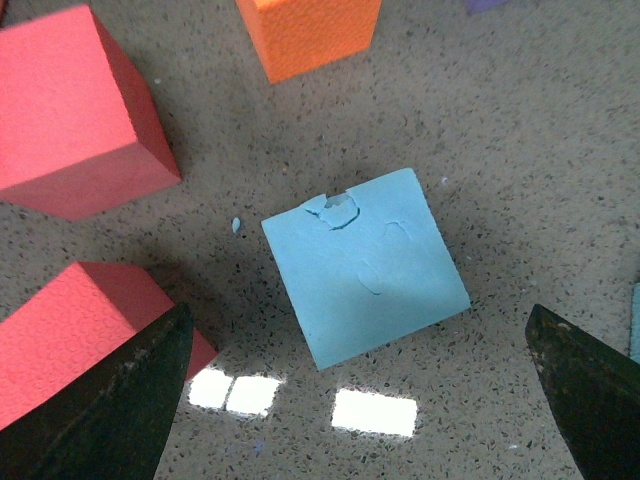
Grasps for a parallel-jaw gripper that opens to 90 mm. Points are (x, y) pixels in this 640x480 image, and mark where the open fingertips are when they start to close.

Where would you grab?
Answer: [[352, 182], [364, 362]]

